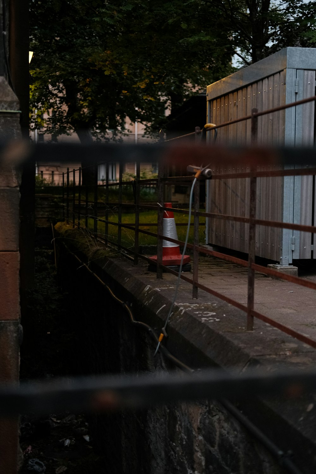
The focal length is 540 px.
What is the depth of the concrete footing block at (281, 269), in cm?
543.8
